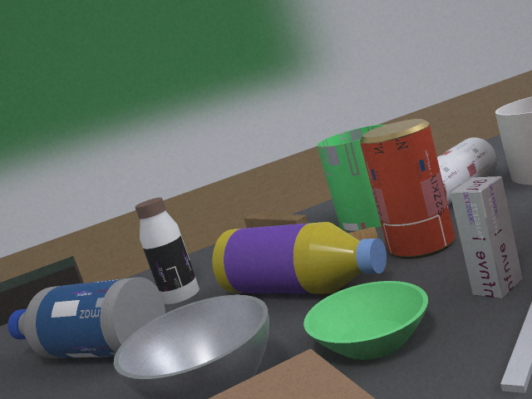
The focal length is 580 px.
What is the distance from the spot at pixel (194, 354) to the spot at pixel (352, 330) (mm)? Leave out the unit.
122

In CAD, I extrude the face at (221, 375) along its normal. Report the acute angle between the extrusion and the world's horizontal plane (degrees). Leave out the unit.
20

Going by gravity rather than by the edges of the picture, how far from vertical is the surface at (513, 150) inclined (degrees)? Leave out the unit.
3

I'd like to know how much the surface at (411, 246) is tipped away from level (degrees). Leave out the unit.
90

